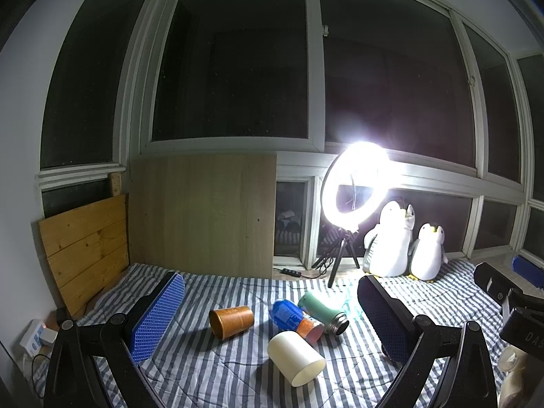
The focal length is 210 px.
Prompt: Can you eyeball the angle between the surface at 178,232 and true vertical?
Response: 13°

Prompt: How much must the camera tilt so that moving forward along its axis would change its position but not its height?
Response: 12°

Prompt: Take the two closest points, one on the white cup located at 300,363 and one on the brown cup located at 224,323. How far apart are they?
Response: 8.9 centimetres

